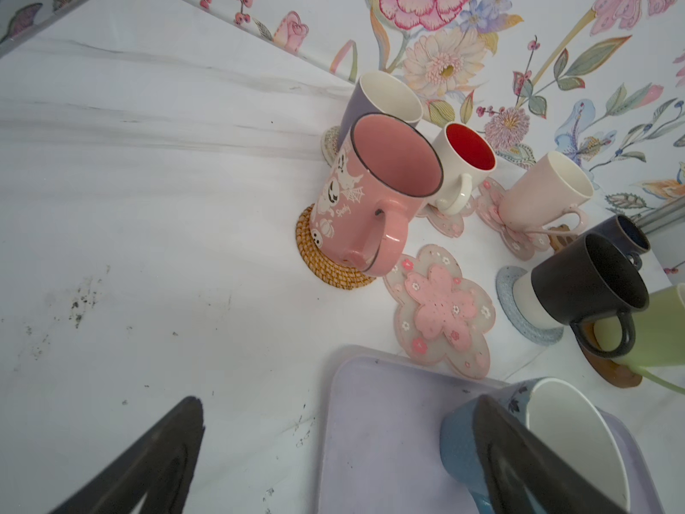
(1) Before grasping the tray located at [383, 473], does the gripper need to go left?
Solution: no
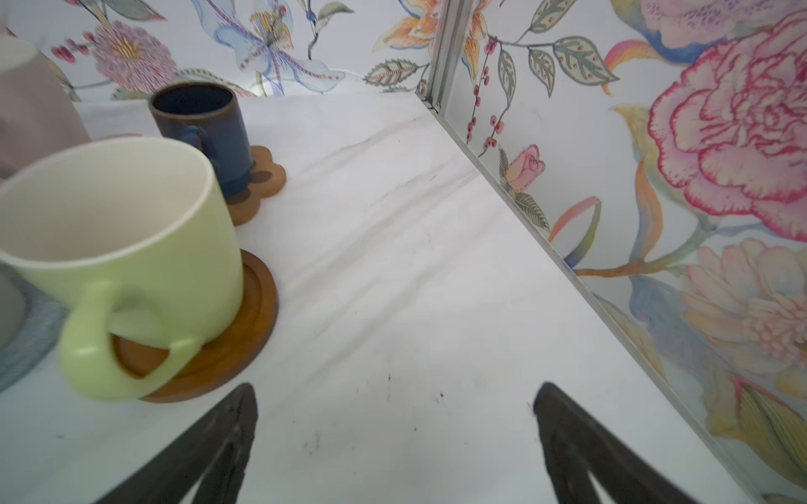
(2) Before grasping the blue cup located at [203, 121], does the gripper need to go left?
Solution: yes
